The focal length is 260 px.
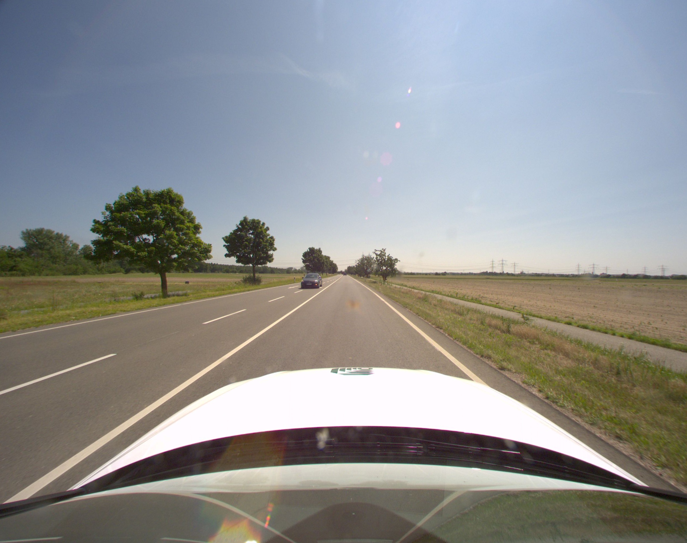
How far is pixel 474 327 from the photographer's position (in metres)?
7.21

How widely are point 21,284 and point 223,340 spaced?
52.2 metres

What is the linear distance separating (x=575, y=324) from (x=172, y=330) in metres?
17.8

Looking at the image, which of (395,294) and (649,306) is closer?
(395,294)

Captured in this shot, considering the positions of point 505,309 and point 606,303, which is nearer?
point 505,309

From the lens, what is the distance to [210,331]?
22.3ft

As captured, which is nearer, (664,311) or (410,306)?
(410,306)

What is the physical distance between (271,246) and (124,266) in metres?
17.0

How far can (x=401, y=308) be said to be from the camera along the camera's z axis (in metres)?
10.8

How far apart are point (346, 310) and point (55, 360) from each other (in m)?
7.75

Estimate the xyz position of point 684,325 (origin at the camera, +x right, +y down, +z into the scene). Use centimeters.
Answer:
(1754, 286, 1340)

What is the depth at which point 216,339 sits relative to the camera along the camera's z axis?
19.5 ft

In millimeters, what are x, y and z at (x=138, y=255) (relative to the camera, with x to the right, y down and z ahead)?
(-11790, -799, 14439)

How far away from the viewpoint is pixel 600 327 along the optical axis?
1266 centimetres

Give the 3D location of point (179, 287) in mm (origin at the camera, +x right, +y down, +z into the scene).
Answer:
(-22385, 2308, 34074)

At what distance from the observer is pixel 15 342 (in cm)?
592

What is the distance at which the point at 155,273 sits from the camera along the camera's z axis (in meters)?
16.3

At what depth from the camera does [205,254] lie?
731 inches

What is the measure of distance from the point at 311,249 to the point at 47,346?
73.6 metres

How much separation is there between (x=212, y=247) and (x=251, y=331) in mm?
14630

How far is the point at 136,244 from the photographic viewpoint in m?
15.7

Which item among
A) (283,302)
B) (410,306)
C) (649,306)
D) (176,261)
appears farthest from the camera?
(649,306)

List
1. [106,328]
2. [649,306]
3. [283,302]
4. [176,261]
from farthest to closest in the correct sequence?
1. [649,306]
2. [176,261]
3. [283,302]
4. [106,328]
